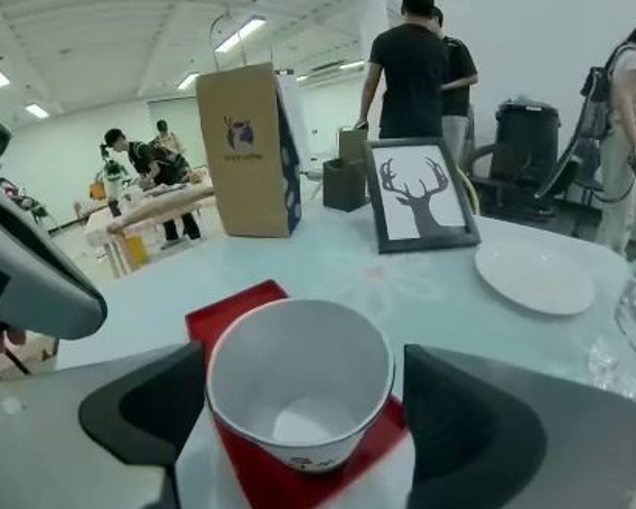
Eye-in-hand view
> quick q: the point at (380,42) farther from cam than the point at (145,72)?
No
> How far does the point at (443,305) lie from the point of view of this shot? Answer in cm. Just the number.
22.2
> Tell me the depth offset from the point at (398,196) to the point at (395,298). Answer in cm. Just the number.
-9.6
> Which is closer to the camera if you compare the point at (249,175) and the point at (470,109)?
point at (249,175)
